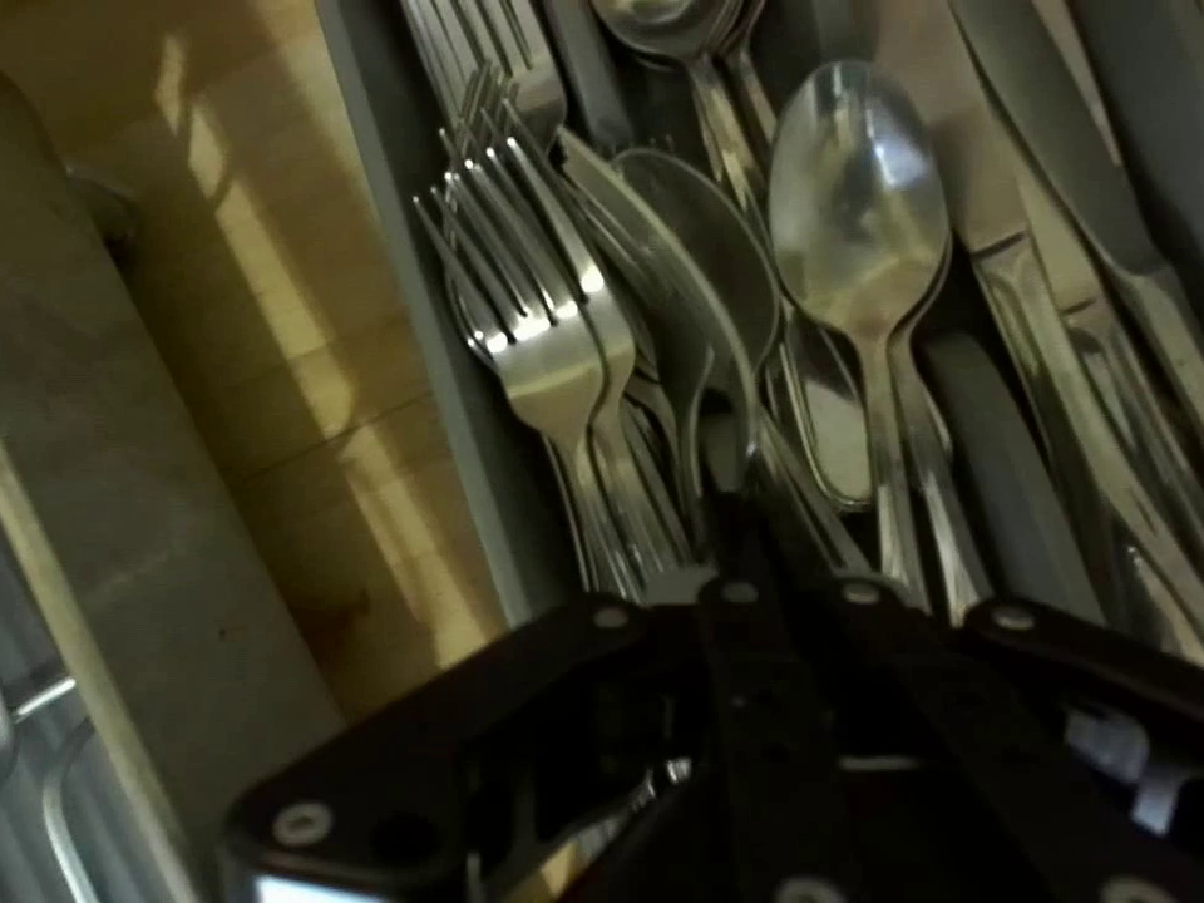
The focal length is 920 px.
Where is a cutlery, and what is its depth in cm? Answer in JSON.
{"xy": [1027, 79], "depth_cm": 23.0}
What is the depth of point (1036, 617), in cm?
11.9
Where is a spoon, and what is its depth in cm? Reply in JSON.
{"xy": [860, 230], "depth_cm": 21.5}
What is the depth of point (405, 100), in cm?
25.4
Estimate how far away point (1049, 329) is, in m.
0.216
